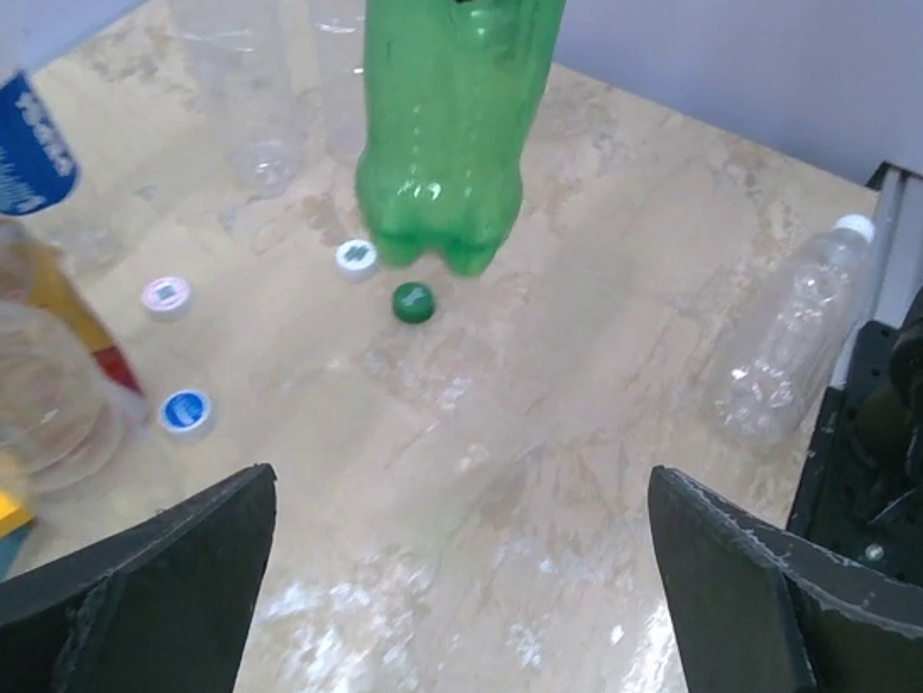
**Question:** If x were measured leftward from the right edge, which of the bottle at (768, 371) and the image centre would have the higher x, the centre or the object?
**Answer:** The centre.

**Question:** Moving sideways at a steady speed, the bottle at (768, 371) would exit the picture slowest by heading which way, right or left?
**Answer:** Left.

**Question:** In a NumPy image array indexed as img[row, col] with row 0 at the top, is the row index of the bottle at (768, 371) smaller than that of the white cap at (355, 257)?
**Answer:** No.

